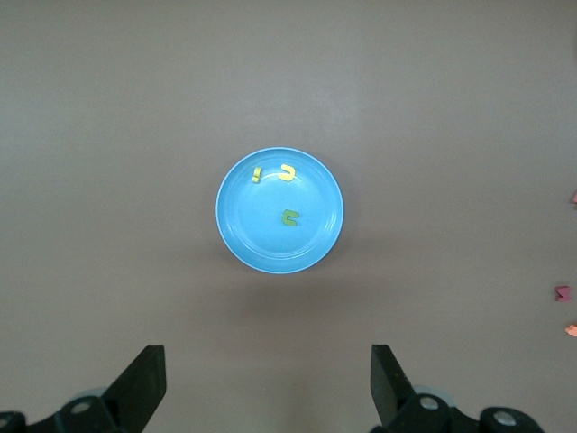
[request] In this picture, how far from the camera is the blue plate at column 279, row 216?
[reply] 562 millimeters.
[request] Determine, in the wrist camera frame, whether the TCP must shift up or down to point straight at the blue plate.
[reply] Up.
